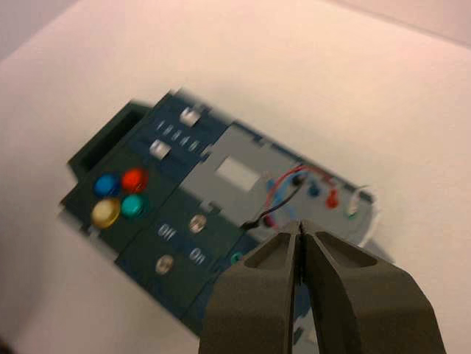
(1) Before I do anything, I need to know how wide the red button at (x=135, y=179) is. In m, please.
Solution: 0.029m
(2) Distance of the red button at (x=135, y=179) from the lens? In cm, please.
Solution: 36.3cm, roughly.
